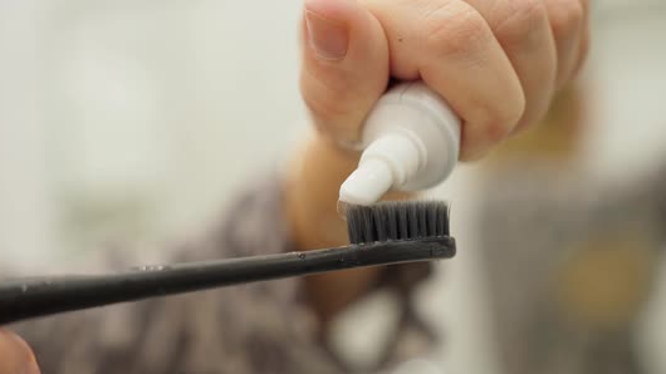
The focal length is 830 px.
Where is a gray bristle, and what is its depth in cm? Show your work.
Position in the image: (397, 221)
Edge pixels: (347, 225), (449, 217)
Size in the image = sqrt((449 - 347)^2 + (225 - 217)^2) = 102 px
True size ≈ 2.8 cm
Distance = focal length * true size / size in the image = 830 * 2.8 / 102 = 22.8 cm
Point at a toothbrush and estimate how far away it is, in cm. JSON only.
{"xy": [92, 291], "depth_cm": 19.0}
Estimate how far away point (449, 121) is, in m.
0.221
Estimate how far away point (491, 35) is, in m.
0.222
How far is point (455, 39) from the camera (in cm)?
21.6
